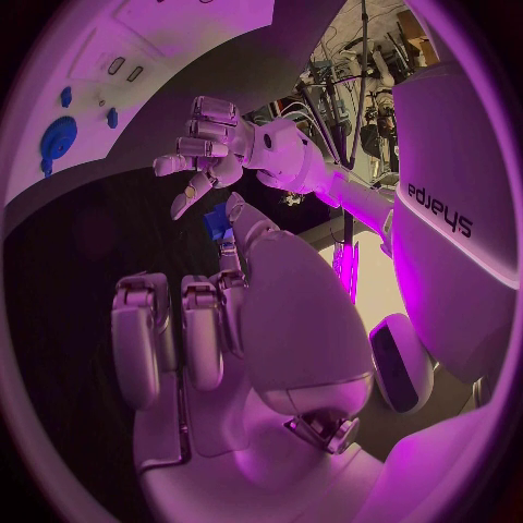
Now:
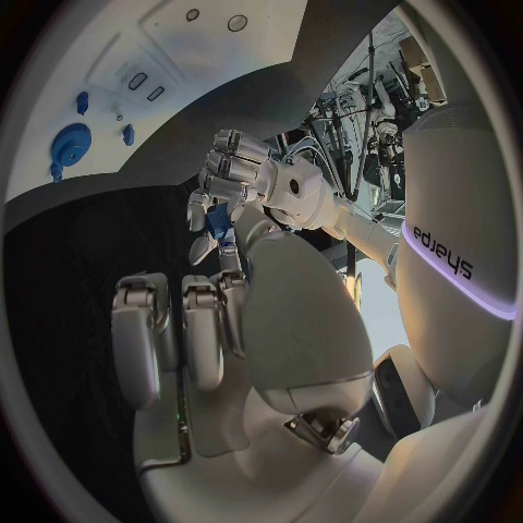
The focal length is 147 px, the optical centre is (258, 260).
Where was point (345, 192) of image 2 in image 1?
[341, 160]
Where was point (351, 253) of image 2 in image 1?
[348, 223]
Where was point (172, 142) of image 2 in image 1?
[158, 119]
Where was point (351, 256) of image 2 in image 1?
[348, 226]
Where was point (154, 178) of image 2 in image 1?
[143, 159]
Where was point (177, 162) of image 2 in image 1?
[165, 140]
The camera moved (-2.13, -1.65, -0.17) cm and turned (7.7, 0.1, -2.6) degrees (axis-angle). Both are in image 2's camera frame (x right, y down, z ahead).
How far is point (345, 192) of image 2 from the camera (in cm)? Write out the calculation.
In image 1: (341, 160)
Lens distortion: too large to triangulate
Estimated depth ≈ 57.8 cm
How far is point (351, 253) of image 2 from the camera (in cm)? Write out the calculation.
In image 1: (348, 223)
Lens distortion: too large to triangulate
Estimated depth ≈ 63.8 cm
